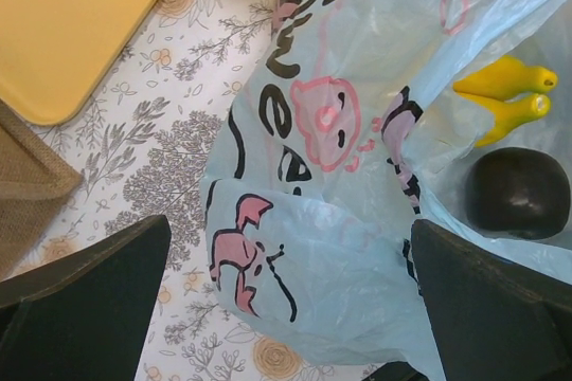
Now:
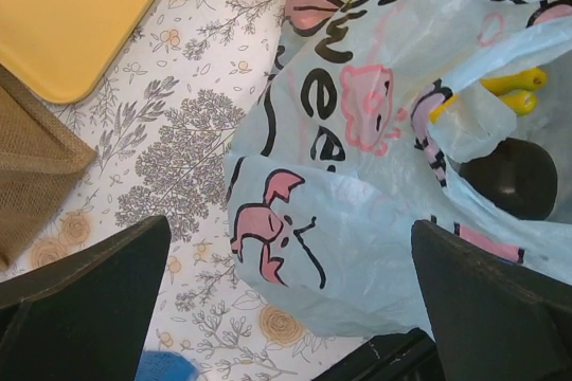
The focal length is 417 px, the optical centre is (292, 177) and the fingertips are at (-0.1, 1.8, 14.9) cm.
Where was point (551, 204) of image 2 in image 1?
[565, 218]
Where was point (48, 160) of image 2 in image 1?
[29, 185]
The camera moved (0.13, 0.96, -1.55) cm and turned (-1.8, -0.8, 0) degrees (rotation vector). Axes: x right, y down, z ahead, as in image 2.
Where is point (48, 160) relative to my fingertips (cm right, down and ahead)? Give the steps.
In image 1: (29, 185)
Lens distortion: small
Corrected for the turn = (29, 185) rotated by (1.8, 0.8, 0) degrees = (37, 172)
Disparity in y = 172 - 160 = 12 px
Pixels from centre = 172 - 177 = -5 px
Depth = (focal length * move down - pixels from centre * move ahead) / disparity = (417 * 0.96 - (-5) * (-1.55)) / 12 = (400.32 - 7.75) / 12 = 392.57 / 12 = 32.7 cm
Right of the camera ≈ -19.4 cm
Down from the camera ≈ -1.4 cm
Offset = (right, down, depth) - fingertips = (-19.4, -1.4, 32.7) - (-0.1, 1.8, 14.9) = (-19.3, -3.2, 17.8) cm
Would the fingertips close on that exact spot? no
